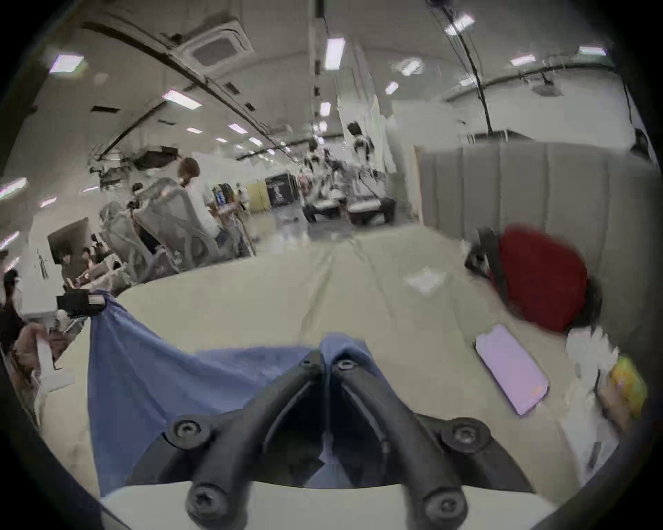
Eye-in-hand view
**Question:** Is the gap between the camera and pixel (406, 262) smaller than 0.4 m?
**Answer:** Nope.

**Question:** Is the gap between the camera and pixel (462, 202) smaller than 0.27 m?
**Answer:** Nope.

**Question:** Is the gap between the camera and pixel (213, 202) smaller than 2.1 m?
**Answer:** Yep.

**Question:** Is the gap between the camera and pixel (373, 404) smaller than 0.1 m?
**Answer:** Yep.

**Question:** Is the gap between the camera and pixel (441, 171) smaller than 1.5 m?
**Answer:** Yep.

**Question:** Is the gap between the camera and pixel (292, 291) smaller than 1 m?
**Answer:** Yep.

